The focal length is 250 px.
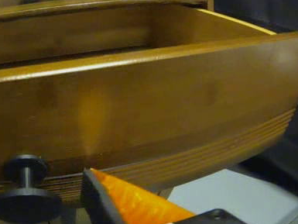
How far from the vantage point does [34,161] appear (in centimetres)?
13.9

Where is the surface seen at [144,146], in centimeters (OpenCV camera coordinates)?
(-0.2, 2.6, 17.4)

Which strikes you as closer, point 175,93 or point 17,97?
point 17,97

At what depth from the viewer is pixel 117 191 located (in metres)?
0.129

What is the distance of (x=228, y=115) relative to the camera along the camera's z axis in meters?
0.198

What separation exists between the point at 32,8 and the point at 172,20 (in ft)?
0.724

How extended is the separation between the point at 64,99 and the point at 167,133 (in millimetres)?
79

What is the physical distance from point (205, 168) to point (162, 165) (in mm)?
44

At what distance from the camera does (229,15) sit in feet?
2.805

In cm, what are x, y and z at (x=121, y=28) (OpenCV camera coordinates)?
(-4.2, -16.6, 42.8)

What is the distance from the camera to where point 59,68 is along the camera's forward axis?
0.402 feet

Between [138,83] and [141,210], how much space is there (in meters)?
0.078

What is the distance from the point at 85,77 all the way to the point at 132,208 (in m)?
0.079

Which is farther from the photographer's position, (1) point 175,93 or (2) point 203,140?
(2) point 203,140

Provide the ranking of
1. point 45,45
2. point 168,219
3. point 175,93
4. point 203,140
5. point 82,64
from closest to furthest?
point 168,219 → point 82,64 → point 175,93 → point 203,140 → point 45,45

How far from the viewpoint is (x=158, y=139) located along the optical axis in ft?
0.580

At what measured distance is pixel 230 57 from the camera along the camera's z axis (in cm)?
16.9

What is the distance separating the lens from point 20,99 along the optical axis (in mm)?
119

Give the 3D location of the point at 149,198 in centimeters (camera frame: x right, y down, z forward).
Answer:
(0.4, 4.9, 12.3)

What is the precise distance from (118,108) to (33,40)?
1.010 ft

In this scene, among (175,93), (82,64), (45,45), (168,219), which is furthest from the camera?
(45,45)

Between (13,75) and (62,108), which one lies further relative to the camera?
(62,108)

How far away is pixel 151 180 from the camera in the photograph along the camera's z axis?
0.599 feet
